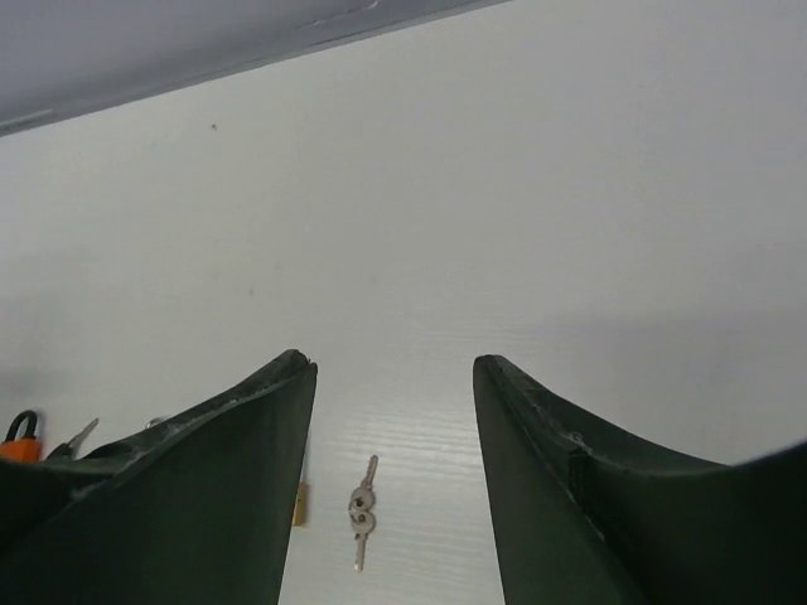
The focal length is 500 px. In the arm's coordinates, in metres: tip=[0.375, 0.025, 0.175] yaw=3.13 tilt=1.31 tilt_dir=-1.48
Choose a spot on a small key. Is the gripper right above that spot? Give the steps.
Small key: pixel (362, 522)
Spot straight below the gripper: (502, 439)
Gap right in the picture ≈ -0.090 m
Gap up in the picture ≈ -0.047 m
Picture right, in the arm's axes = (cos(yaw), sin(yaw)) = (cos(3.13), sin(3.13)) = (-1.000, 0.012)
Picture up, in the arm's axes = (-sin(yaw), cos(yaw)) = (-0.012, -1.000)
Move = gap right × picture right + gap up × picture up = -0.090 × (-1.000, 0.012) + (-0.047) × (-0.012, -1.000) = (0.091, 0.046) m
Goal = tip + move = (0.375, 0.025) + (0.091, 0.046) = (0.466, 0.071) m
Distance to move = √(0.091² + 0.046²) = 0.102 m
Lined up (within 0.02 m)? 0.102 ≥ 0.02, so no
